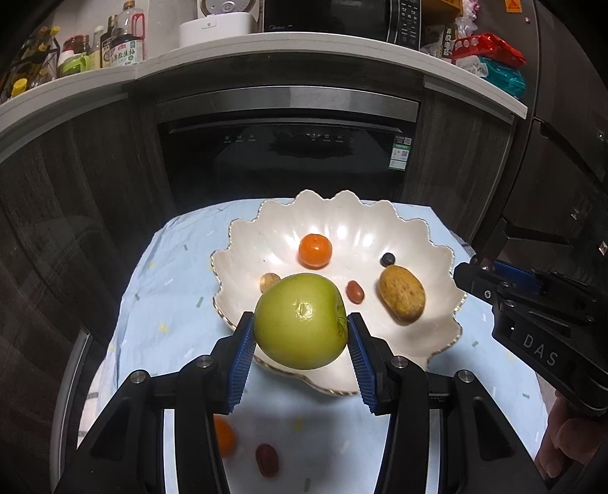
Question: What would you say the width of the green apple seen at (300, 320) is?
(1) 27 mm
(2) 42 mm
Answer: 2

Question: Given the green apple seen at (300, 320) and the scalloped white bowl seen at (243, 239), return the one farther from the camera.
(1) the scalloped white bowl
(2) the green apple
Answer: 1

